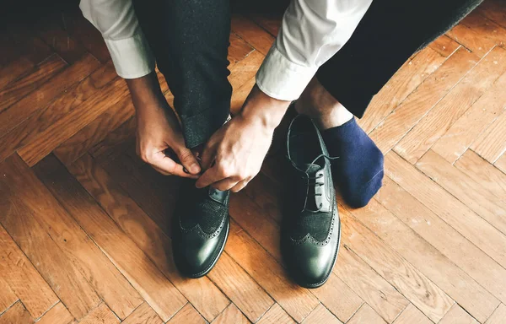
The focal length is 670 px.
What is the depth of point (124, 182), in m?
1.173
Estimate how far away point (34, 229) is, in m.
1.126
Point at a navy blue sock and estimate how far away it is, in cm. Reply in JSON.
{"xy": [354, 163], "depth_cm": 113.7}
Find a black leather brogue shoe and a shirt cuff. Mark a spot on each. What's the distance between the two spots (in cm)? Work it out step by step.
Black leather brogue shoe: at (309, 207), depth ≈ 109.4 cm
Shirt cuff: at (282, 76), depth ≈ 89.6 cm
Difference in the image plane ≈ 19.6 cm
Depth difference = 109.4 - 89.6 = 19.8 cm
Straight-line distance = √(difference in the image plane² + depth difference²) = √(19.6² + 19.8²) = 27.9 cm
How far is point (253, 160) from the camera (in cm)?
95.0
